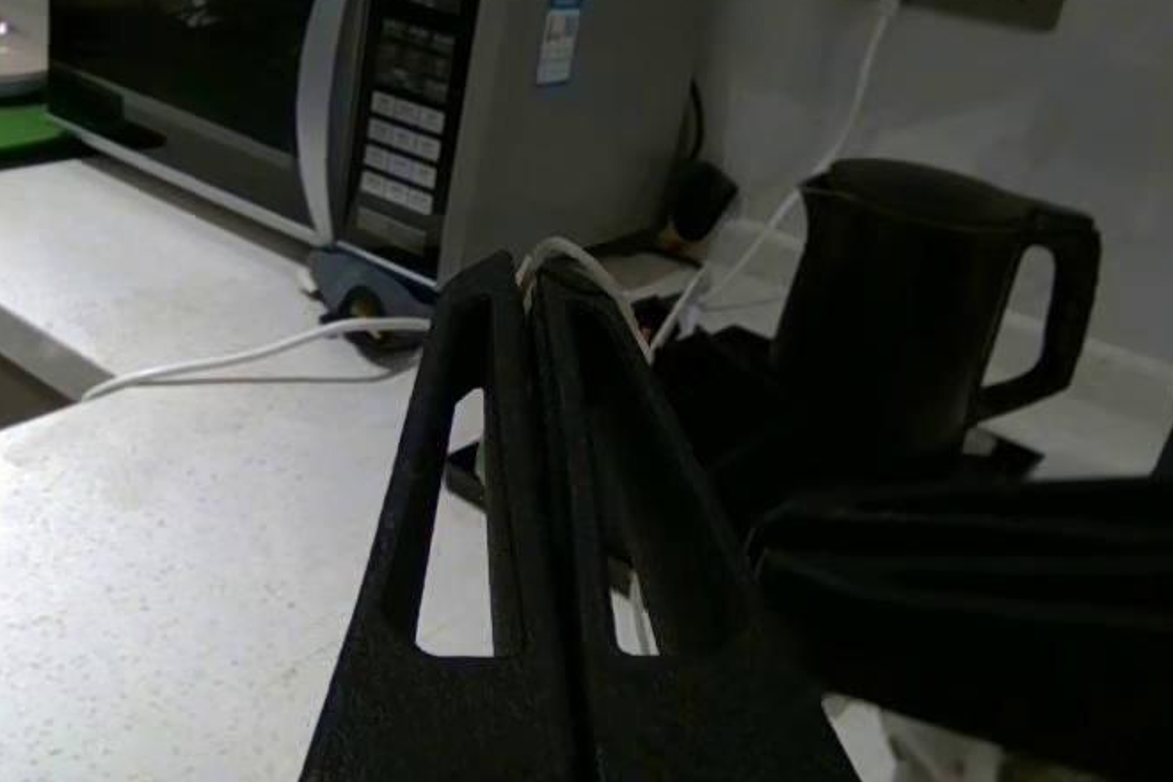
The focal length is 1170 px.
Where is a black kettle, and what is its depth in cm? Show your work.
Pixel: (916, 242)
Endpoints: (786, 301), (1079, 358)
Size in the image = √((1079 − 786)² + (358 − 301)²) = 298 px
True size ≈ 18.2 cm
Depth = focal length × true size / size in the image = 1170 × 18.2 / 298 = 71.5 cm
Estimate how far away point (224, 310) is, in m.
0.842
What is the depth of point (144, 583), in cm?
55.6
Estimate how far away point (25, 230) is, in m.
0.931
